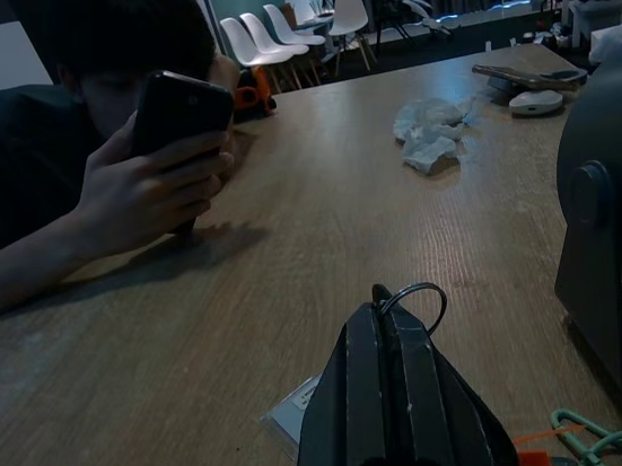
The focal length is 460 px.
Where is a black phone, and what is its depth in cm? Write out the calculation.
Position in the image: (181, 106)
Edge pixels: (138, 111), (225, 128)
Span in the image = sqrt((225 - 138)^2 + (128 - 111)^2) = 89 px
Actual span ≈ 7.4 cm
Distance from the camera = focal length * actual span / span in the image = 460 * 7.4 / 89 = 38.2 cm
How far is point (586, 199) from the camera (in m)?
0.184
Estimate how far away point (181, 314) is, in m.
0.345
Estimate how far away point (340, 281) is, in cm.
33.2
